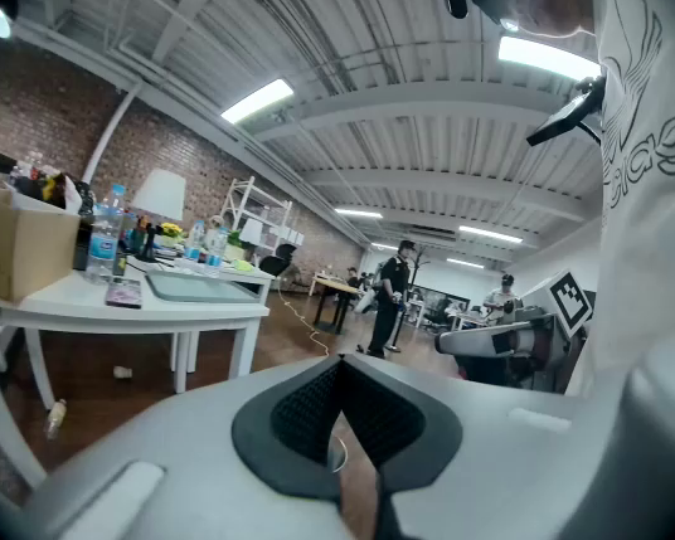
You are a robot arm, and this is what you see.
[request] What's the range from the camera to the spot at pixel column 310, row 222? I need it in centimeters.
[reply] 493.4 cm
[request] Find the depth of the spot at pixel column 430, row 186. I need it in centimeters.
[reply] 282.4 cm
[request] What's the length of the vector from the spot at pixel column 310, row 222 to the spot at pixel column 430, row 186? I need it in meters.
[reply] 3.095 m
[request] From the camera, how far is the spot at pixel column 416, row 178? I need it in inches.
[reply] 115.4 in
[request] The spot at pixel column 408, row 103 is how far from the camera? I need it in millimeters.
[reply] 1392 mm
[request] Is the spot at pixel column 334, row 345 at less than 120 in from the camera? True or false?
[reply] True
